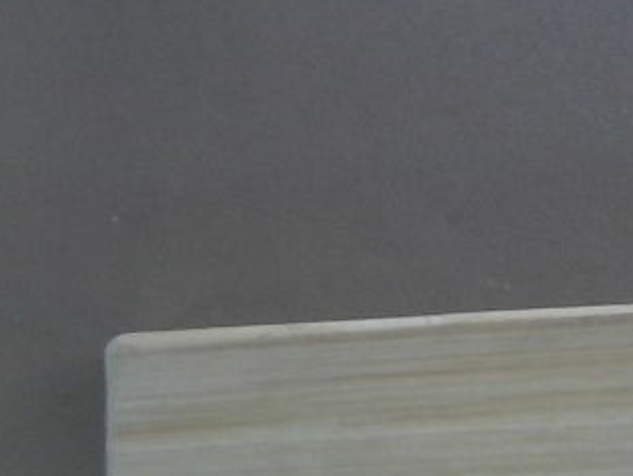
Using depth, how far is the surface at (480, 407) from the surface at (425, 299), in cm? 3.0cm
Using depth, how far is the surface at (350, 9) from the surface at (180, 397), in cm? 9.1cm
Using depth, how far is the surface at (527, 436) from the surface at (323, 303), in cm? 5.3cm
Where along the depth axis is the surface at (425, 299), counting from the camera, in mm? 198mm
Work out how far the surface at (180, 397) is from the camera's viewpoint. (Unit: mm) 188mm
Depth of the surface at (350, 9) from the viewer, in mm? 210mm
